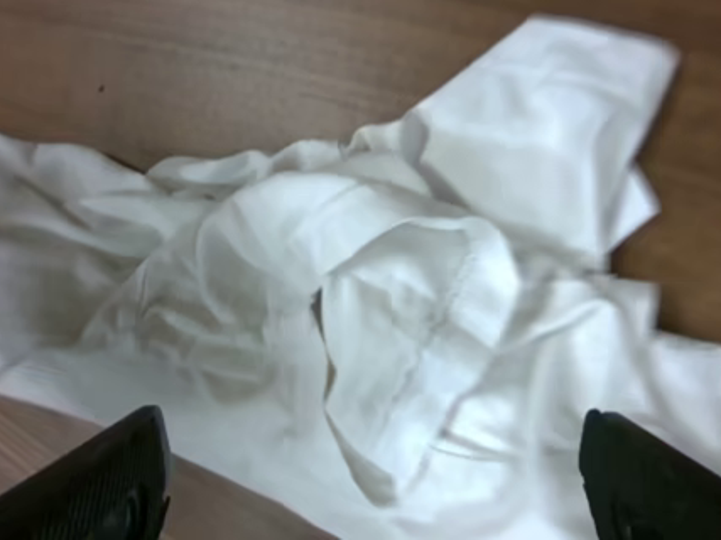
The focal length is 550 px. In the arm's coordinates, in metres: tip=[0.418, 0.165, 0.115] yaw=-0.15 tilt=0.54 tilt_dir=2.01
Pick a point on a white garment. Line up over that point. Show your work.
White garment: pixel (97, 287)
Going straight down, the gripper lands at: (476, 340)
Error right in the image ≈ -0.165 m
Error up in the image ≈ 0.014 m
Image right, in the arm's axes = (cos(yaw), sin(yaw)) = (cos(-0.15), sin(-0.15)) = (0.989, -0.149)
Image up, in the arm's axes = (-sin(yaw), cos(yaw)) = (0.149, 0.989)
Move = error right * image right + error up * image up = -0.165 * (0.989, -0.149) + 0.014 * (0.149, 0.989) = (-0.161, 0.038) m
Goal = tip + move = (0.418, 0.165) + (-0.161, 0.038) = (0.257, 0.203) m
Distance to move = sqrt((-0.161)^2 + 0.038^2) = 0.165 m
Lined up to begin with (within 0.02 m)? 0.165 >= 0.02, so no
